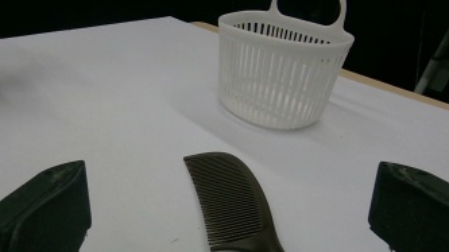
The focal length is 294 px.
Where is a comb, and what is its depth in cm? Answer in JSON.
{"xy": [236, 205], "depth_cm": 21.7}
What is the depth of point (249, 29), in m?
0.35
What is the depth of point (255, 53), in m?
0.28
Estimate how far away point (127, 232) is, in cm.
20.2
